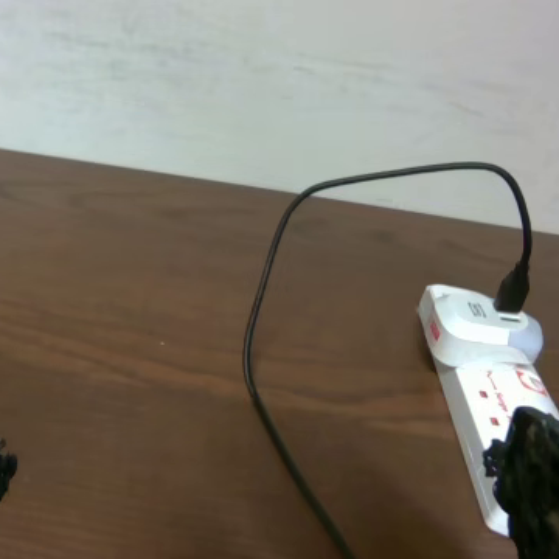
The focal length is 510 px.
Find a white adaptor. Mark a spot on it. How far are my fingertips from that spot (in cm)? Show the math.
Where the fingertips would meet: at (238, 462), depth ~ 9.5 cm
White adaptor: at (483, 340), depth ~ 33.6 cm
Ahead = object depth - fingertip depth = 33.6 - 9.5 = 24.1 cm
Right of the fingertips ~ 16.4 cm
Down from the fingertips ~ 0.8 cm
Straight-line distance = sqrt(ahead**2 + right**2 + down**2) = sqrt(24.1**2 + 16.4**2 + 0.8**2) = 29.2 cm
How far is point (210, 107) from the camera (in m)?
0.58
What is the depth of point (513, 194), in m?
0.58
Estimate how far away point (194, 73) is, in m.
0.56
